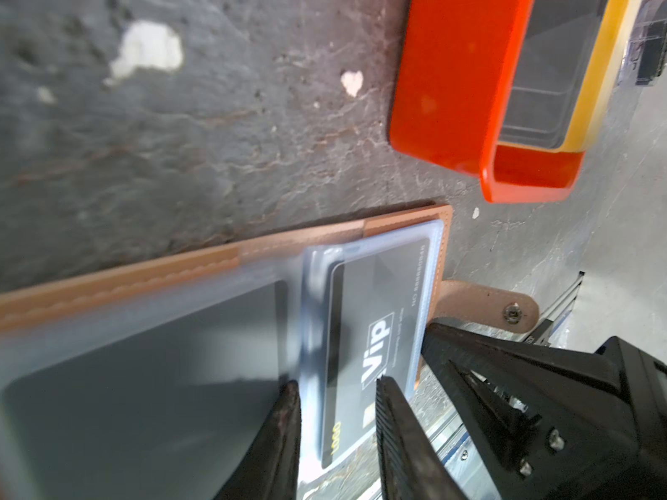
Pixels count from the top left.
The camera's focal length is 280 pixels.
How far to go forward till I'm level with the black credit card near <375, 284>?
0.025 m

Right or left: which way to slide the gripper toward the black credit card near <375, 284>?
Right

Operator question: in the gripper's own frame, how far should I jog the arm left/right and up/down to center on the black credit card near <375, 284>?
0.014 m right and 0.027 m up

